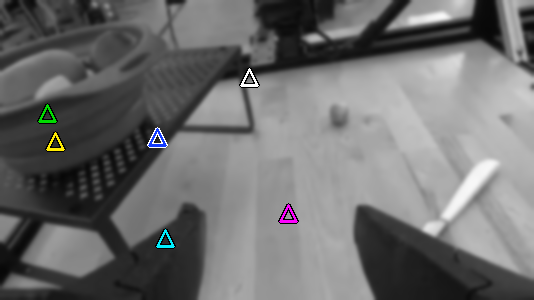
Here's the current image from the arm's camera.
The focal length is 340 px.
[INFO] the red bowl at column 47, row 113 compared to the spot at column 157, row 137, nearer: red bowl at column 47, row 113
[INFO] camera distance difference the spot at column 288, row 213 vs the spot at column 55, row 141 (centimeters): 15
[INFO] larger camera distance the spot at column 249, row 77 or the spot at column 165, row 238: spot at column 249, row 77
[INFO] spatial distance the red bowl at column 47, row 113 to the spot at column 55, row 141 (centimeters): 3
